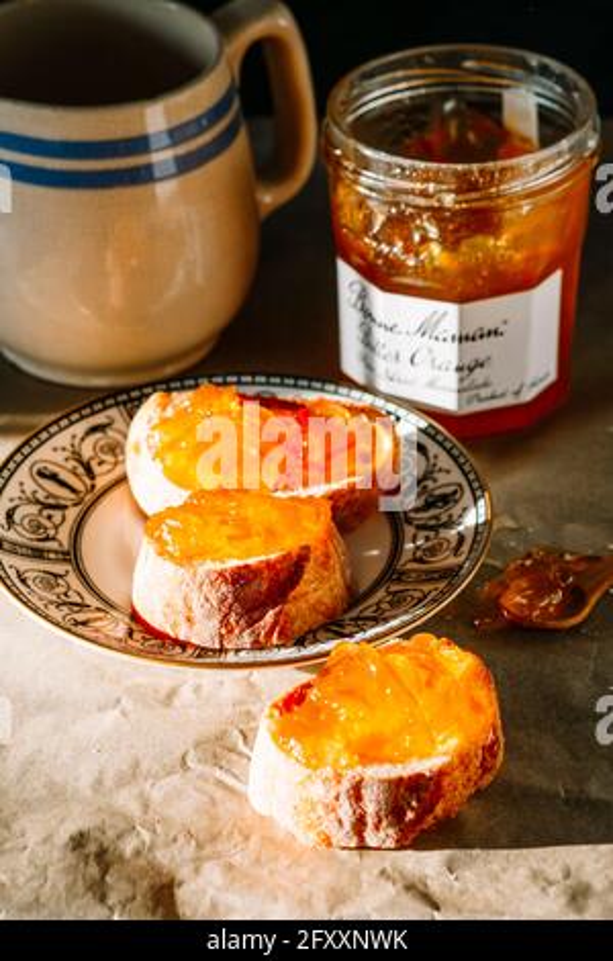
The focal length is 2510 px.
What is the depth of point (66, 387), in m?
0.767
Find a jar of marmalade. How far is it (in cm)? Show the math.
Pixel: (462, 230)
Edges: (458, 46), (466, 434)
Apparent size = √((466 - 458)² + (434 - 46)²) = 388 px
Physical size ≈ 11.1 cm
Depth = focal length × physical size / apparent size = 2510 × 11.1 / 388 = 71.8 cm
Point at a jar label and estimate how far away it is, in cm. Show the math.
Pixel: (450, 344)
Edges: (342, 336), (556, 352)
Apparent size = √((556 - 342)² + (352 - 336)²) = 215 px
Physical size ≈ 6.2 cm
Depth = focal length × physical size / apparent size = 2510 × 6.2 / 215 = 72.4 cm
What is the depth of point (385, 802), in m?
0.598
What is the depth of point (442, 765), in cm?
59.9
